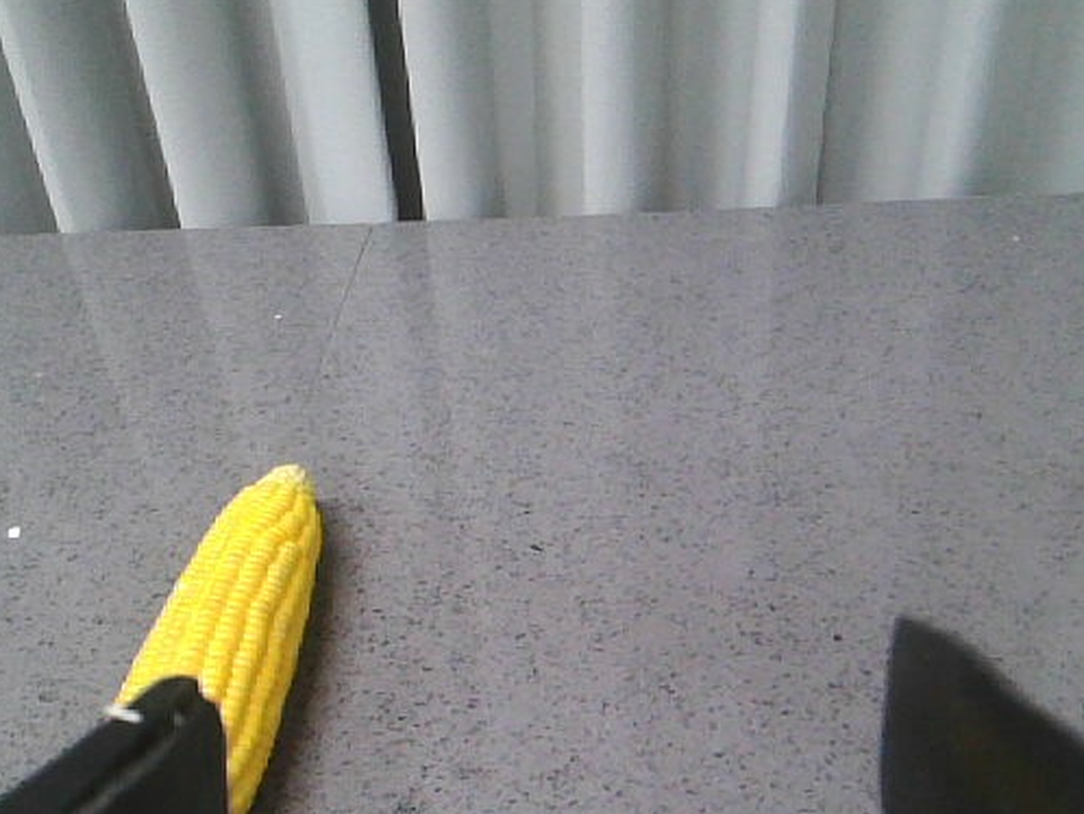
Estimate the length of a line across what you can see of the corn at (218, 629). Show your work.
Actual span ≈ 4.7 cm
Opposite edges: (164, 608), (295, 659)
Apparent span = √((295 - 164)² + (659 - 608)²) = 141 px
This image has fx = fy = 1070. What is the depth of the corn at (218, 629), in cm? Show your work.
Distance from the camera = focal length · actual span / apparent span = 1070 · 4.7 / 141 = 35.7 cm
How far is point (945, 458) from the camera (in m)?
0.49
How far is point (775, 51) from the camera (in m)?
0.68
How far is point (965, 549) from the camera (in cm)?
43.6
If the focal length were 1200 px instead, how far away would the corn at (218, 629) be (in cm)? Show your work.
Distance from the camera = focal length · actual span / apparent span = 1200 · 4.7 / 141 = 40.0 cm
